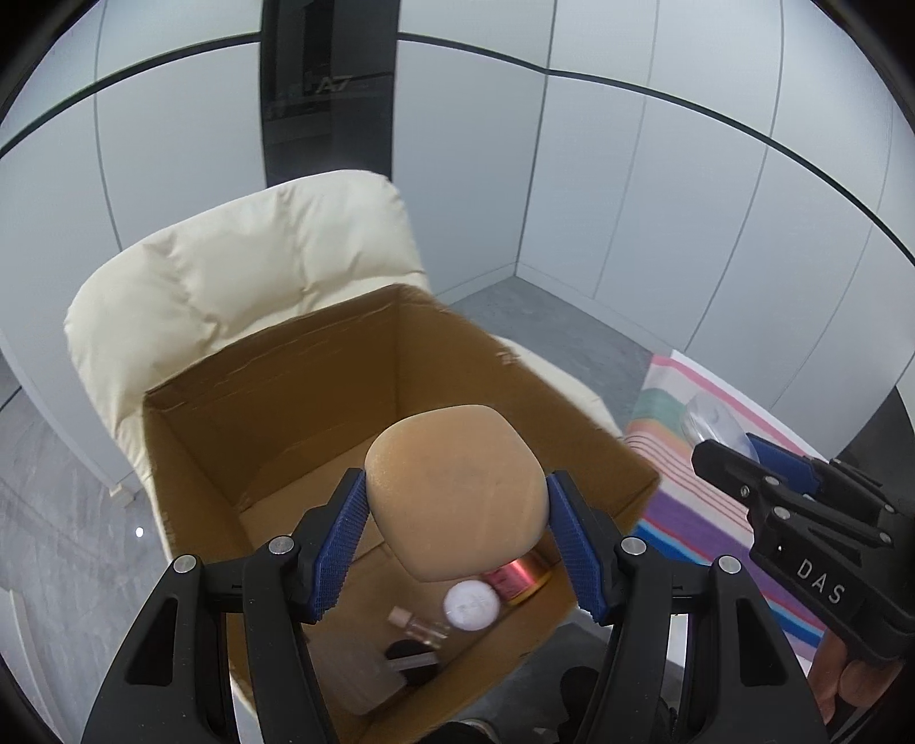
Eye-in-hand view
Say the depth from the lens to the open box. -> 0.320 meters
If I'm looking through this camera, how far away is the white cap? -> 0.303 meters
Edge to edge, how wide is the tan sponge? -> 0.057 meters
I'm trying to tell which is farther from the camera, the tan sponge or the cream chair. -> the cream chair
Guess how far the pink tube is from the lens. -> 0.312 meters
